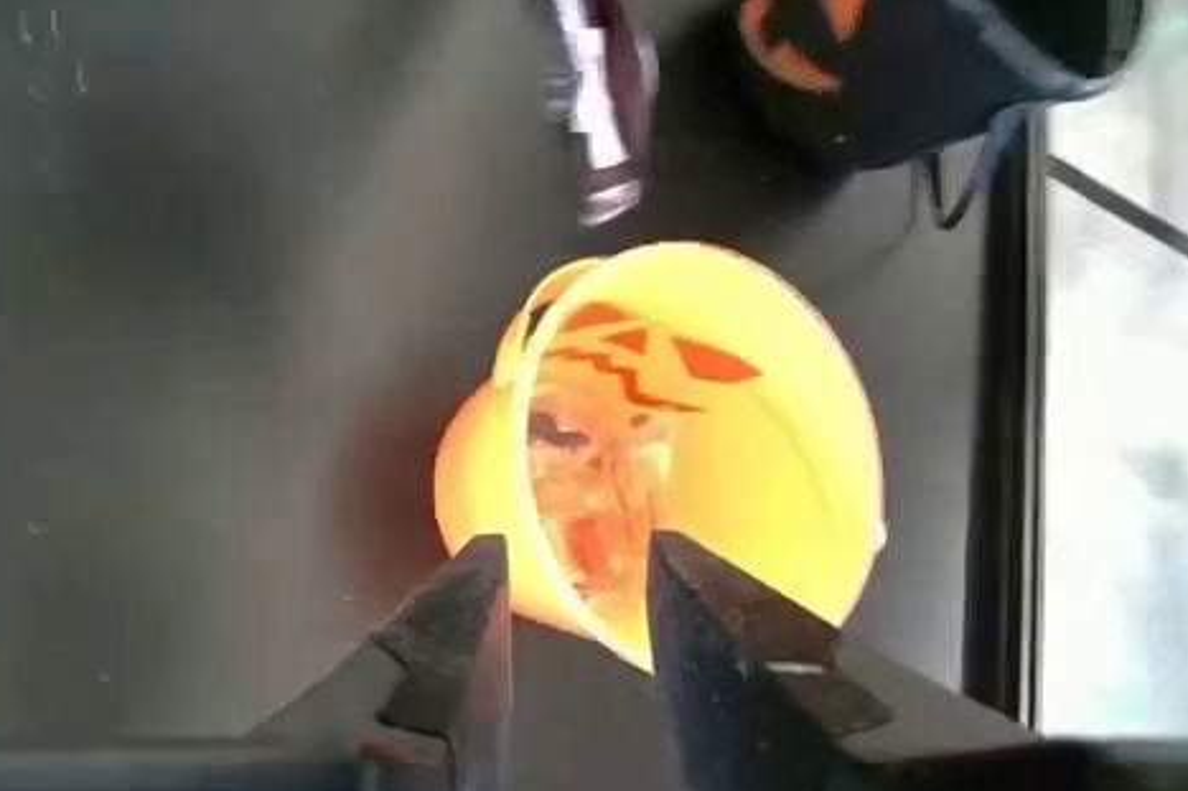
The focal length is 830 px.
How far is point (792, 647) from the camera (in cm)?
7.3
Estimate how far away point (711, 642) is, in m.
0.082
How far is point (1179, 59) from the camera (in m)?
2.440
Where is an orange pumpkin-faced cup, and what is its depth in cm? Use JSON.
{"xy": [667, 410], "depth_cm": 35.1}
